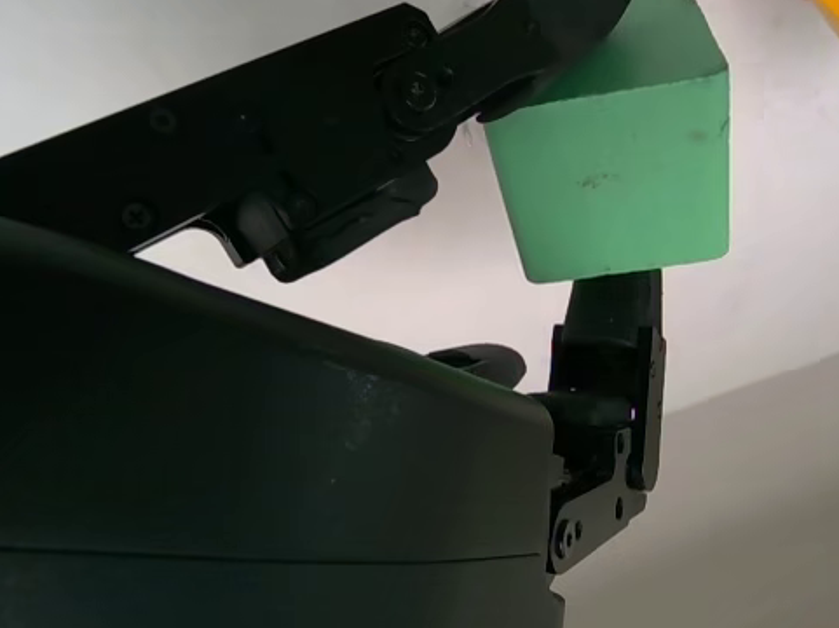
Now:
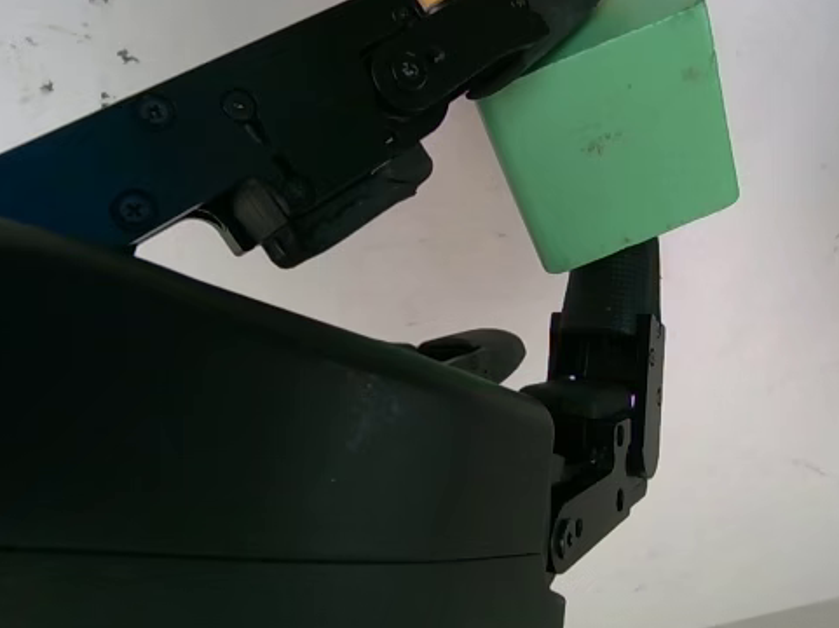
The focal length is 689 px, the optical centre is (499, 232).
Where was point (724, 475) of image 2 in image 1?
out of view
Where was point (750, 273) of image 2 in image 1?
out of view
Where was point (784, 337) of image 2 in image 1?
out of view
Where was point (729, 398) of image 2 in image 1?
out of view
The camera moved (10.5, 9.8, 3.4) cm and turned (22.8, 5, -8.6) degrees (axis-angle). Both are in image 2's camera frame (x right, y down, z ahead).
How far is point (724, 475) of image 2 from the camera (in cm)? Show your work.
Same point in image 1: out of view, so can't triangulate
Estimated depth ≈ 49.1 cm
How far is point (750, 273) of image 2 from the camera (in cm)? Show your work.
Same point in image 1: out of view, so can't triangulate
Estimated depth ≈ 38.5 cm
